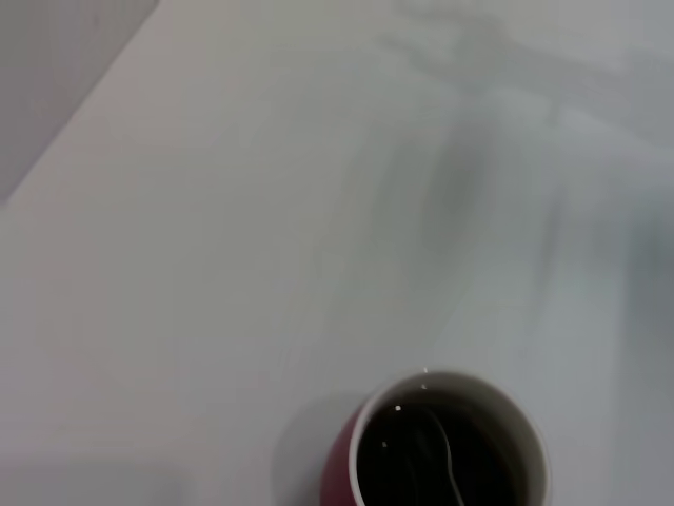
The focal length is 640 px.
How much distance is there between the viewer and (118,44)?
1.534 feet

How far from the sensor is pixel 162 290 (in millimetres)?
377

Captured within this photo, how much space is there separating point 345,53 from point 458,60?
0.287 ft

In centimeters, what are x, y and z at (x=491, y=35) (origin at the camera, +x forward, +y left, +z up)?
(51.9, -12.9, 17.7)

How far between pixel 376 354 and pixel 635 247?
189 millimetres

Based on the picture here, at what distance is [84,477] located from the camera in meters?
0.320

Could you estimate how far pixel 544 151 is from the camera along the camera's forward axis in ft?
1.498

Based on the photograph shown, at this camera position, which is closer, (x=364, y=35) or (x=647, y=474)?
(x=647, y=474)

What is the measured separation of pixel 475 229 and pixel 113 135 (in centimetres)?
24.9

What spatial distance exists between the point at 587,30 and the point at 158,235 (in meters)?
0.384

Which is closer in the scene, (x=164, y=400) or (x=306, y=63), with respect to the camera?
(x=164, y=400)

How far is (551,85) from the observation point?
1.615 feet

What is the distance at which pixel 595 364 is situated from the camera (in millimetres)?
372

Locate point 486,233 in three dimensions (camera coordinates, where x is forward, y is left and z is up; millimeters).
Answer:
(415, -101, 14)

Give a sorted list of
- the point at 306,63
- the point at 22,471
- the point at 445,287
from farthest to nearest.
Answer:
the point at 306,63 → the point at 445,287 → the point at 22,471

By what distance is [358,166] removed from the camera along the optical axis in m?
0.438

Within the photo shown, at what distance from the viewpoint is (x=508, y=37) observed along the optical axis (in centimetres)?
51.9

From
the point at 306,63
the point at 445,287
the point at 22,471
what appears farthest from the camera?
the point at 306,63

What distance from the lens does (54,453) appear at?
32.5cm

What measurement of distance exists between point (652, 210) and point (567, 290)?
0.315 feet

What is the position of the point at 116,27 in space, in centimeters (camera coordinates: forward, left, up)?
(45.6, 15.0, 16.1)

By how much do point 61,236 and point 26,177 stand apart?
53 mm

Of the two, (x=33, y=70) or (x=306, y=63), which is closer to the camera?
(x=33, y=70)
